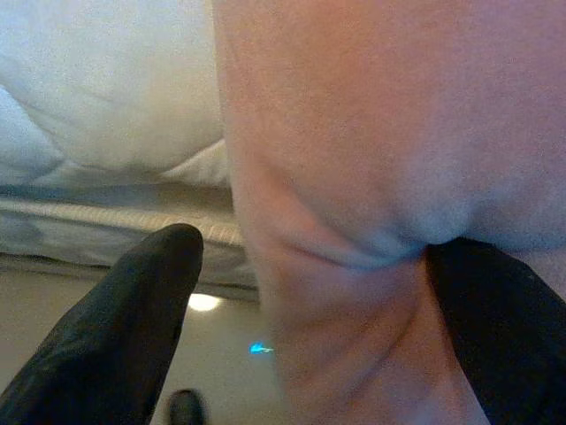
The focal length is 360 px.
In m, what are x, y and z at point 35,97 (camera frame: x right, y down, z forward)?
(-0.108, -0.051, 0.155)

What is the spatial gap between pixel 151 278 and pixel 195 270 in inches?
1.11

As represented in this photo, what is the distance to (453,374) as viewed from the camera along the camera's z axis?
9.2 cm

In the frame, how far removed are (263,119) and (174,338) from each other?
0.176ft

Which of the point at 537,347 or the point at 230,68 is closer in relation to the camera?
the point at 537,347

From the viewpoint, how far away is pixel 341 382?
0.10 metres

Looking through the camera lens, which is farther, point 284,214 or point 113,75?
point 113,75

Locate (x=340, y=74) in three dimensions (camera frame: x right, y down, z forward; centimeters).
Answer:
(1.0, -2.6, 6.7)

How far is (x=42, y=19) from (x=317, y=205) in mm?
149

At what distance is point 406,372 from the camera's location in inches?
3.70

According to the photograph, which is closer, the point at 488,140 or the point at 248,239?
the point at 488,140

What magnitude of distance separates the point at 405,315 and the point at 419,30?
0.07 m

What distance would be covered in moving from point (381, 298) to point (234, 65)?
0.220 feet

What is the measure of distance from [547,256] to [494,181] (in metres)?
0.04

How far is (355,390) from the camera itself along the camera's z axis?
96 millimetres

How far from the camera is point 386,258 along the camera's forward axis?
0.288ft

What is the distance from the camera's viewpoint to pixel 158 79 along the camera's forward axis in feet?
0.51

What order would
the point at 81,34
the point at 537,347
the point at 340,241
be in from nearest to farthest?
the point at 537,347
the point at 340,241
the point at 81,34

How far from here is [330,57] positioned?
0.07 m

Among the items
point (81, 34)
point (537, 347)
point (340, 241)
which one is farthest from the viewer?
point (81, 34)

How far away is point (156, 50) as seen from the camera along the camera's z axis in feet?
0.50

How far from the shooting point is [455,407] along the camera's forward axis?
92 millimetres

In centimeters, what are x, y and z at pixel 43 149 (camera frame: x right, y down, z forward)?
(-11.3, -3.1, 16.6)
